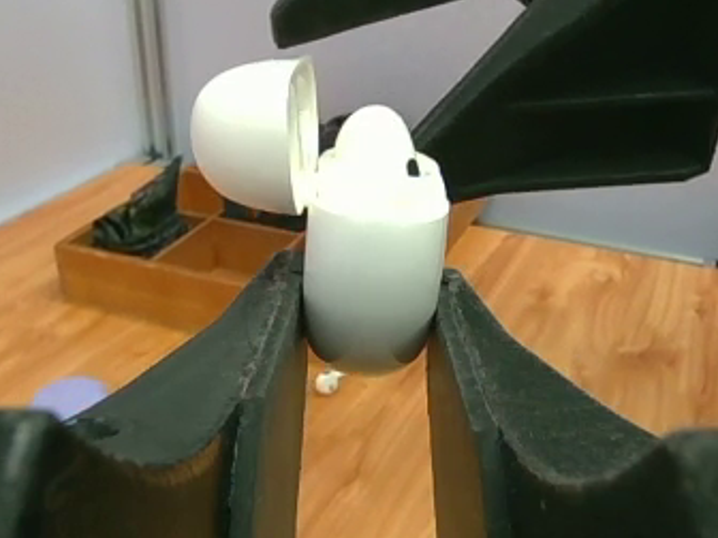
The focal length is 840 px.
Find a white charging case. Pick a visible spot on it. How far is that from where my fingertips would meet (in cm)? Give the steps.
Where the fingertips would meet: pixel (368, 278), depth ≈ 14.9 cm
White charging case: pixel (375, 199), depth ≈ 11.3 cm
Forward = object depth − fingertip depth = 11.3 − 14.9 = -3.6 cm
Right of the fingertips ≈ 0.1 cm
Down from the fingertips ≈ -1.5 cm
Straight-line distance = √(forward² + right² + down²) = √((-3.6)² + 0.1² + (-1.5)²) = 3.9 cm
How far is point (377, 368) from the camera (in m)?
0.124
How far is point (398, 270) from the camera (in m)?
0.113
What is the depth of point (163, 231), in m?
0.658
